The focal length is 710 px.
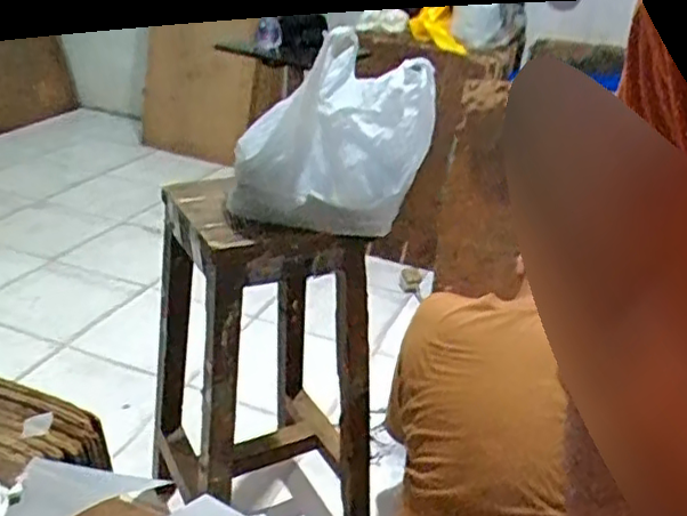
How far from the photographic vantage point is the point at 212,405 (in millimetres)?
1198

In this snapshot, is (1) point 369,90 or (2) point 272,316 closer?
(1) point 369,90

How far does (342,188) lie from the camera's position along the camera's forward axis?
1.085 meters

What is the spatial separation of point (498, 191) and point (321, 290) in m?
0.631

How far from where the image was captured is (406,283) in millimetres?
2535

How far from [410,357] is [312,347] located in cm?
65.4

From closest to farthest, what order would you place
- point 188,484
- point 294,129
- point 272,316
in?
1. point 294,129
2. point 188,484
3. point 272,316

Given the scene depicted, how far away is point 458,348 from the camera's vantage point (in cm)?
126.1

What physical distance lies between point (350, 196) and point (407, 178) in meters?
0.136

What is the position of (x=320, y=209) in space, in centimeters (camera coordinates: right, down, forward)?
(-3.6, -7.4, 108.8)

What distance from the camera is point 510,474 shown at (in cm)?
117.1

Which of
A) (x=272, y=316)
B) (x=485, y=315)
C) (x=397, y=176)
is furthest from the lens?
(x=272, y=316)

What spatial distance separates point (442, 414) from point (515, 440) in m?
0.129

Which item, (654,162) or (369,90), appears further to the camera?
(369,90)

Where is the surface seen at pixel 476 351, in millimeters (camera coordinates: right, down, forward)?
(233, 163, 1251)

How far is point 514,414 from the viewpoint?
1.199 m

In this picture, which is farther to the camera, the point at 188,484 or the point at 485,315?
the point at 188,484

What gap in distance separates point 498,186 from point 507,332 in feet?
3.131

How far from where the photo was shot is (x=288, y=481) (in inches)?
66.72

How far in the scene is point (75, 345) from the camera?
209.2 centimetres

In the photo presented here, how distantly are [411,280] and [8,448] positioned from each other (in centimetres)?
201.8

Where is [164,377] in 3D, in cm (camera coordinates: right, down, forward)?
(-37.8, 25.2, 150.9)

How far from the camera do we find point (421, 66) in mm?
1150
